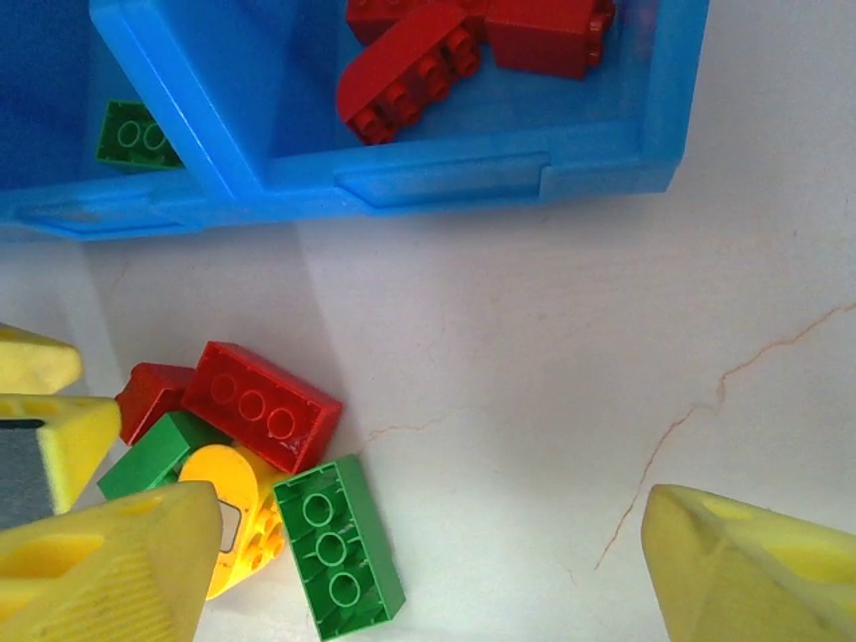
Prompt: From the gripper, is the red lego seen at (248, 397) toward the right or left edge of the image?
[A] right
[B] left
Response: B

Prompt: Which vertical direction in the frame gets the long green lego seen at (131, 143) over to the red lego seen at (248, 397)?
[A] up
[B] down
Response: B

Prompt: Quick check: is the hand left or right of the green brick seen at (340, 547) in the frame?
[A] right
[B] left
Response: A

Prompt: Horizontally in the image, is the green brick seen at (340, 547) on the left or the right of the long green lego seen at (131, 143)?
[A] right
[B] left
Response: A

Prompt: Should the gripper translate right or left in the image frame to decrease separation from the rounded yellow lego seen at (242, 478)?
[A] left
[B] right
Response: A

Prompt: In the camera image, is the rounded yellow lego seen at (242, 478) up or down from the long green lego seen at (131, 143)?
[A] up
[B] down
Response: B

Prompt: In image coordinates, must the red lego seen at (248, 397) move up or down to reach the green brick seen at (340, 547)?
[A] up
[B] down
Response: B

